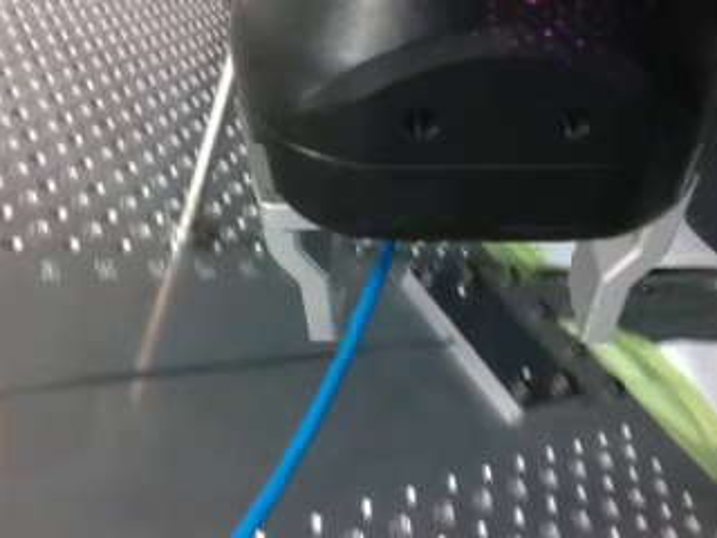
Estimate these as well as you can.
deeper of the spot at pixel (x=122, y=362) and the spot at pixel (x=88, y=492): The spot at pixel (x=122, y=362).
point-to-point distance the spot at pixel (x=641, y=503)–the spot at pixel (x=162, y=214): 24.7 centimetres.
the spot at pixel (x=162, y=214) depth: 31.8 centimetres.
